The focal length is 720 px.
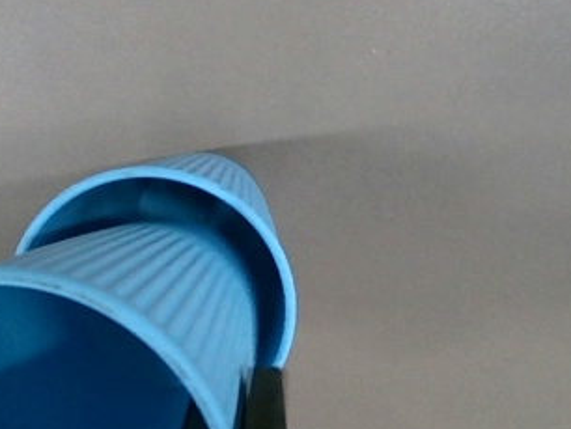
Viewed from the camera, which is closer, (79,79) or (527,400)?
(79,79)

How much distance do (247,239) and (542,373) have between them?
0.475ft

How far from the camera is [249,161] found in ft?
1.00

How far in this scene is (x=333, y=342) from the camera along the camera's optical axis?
0.33m

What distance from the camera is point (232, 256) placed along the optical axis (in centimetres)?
30.1

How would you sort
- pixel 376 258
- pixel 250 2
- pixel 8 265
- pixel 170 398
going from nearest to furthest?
pixel 8 265
pixel 170 398
pixel 250 2
pixel 376 258

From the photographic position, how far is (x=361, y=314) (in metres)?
0.32

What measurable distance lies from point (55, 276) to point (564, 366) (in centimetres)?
25.9

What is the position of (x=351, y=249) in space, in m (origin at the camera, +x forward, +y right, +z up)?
(0.315, 0.029, -0.014)

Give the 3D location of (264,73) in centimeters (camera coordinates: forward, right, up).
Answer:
(29.6, -0.9, 5.9)

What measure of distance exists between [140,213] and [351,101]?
0.324ft

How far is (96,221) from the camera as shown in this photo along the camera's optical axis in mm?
297

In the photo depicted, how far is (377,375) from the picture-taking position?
33.0 cm

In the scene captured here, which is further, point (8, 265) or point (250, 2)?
point (250, 2)

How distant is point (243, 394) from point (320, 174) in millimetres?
162

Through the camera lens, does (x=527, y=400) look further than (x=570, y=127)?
Yes

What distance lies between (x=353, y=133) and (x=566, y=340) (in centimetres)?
13.2

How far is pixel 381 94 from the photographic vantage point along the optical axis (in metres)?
0.30

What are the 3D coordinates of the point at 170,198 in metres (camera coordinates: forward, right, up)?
(0.300, -0.047, 0.007)

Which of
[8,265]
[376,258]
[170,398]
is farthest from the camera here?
[376,258]

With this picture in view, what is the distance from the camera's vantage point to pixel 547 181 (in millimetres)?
304

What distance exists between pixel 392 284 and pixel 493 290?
0.04m

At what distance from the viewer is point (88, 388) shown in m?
0.21
